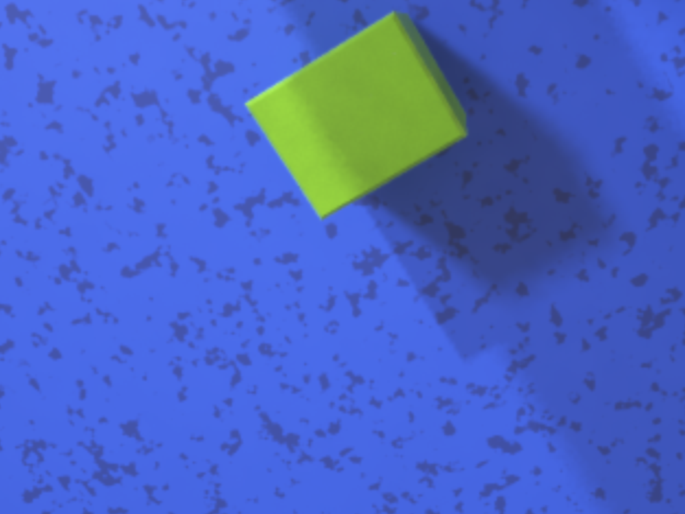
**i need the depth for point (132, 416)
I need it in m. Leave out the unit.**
0.329

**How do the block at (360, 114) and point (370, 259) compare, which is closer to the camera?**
block at (360, 114)

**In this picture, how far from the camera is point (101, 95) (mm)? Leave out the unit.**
288

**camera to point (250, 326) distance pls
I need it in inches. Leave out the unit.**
12.1

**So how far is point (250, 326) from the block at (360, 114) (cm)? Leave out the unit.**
12.3

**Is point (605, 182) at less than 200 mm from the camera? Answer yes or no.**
no

